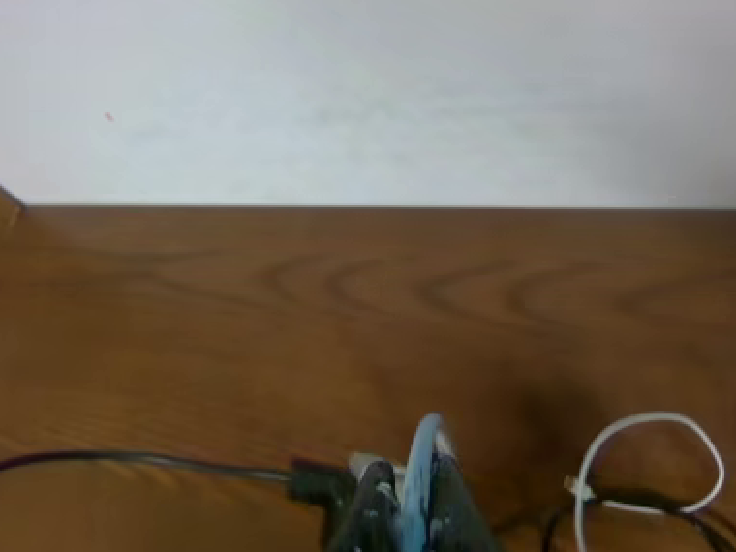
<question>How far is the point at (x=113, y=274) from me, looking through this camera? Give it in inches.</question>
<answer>33.3 inches.</answer>
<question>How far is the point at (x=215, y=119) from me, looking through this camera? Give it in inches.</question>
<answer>26.7 inches.</answer>
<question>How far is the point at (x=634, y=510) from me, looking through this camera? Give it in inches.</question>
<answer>18.7 inches.</answer>
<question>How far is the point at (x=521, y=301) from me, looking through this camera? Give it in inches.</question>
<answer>23.7 inches.</answer>
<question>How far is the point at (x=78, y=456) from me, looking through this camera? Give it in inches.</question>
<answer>27.8 inches.</answer>
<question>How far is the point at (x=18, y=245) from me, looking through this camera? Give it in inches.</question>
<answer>37.9 inches.</answer>
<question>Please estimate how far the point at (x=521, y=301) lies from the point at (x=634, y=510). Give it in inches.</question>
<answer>8.3 inches.</answer>
